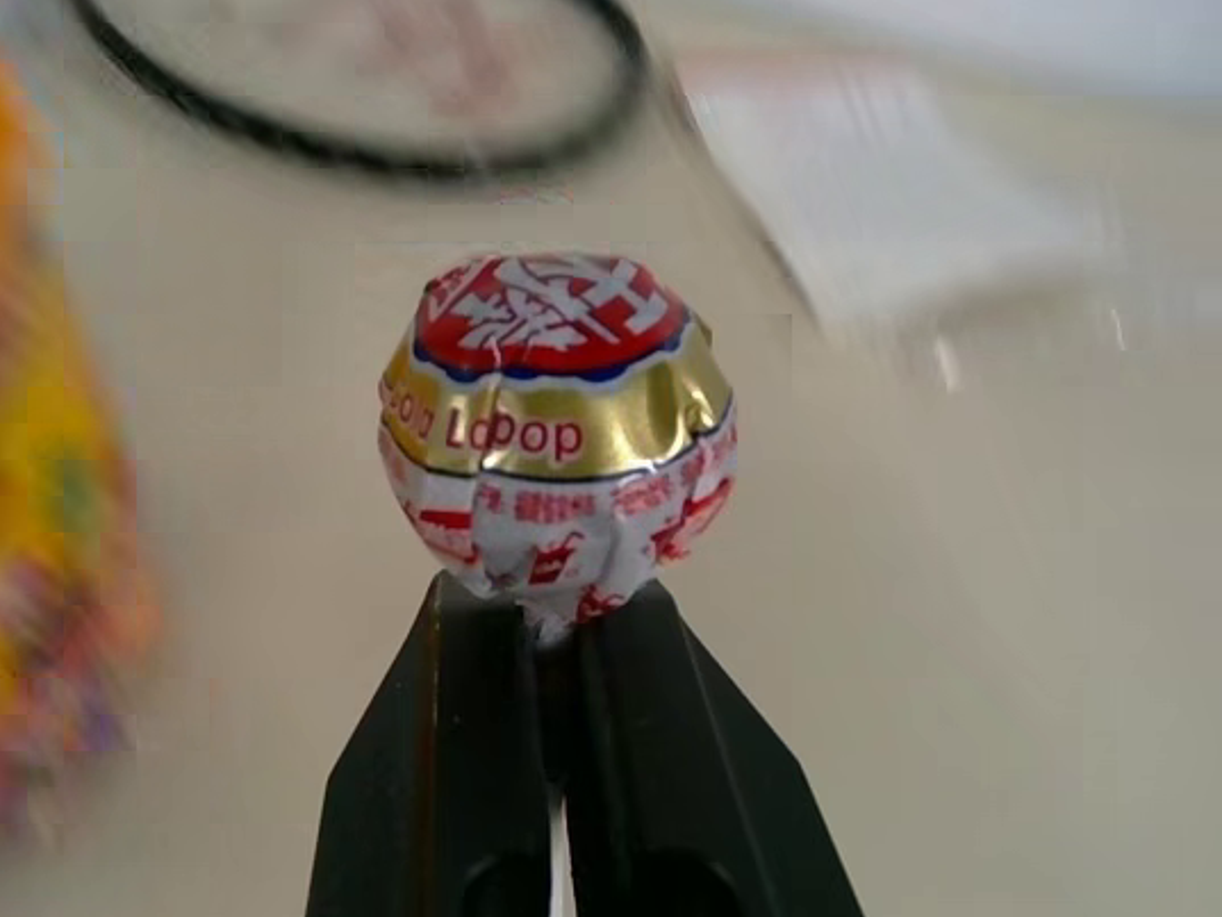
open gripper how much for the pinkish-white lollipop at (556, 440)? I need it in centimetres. It measures about 3.0 cm.
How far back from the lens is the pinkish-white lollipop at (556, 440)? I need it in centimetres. That's 6.7 cm.
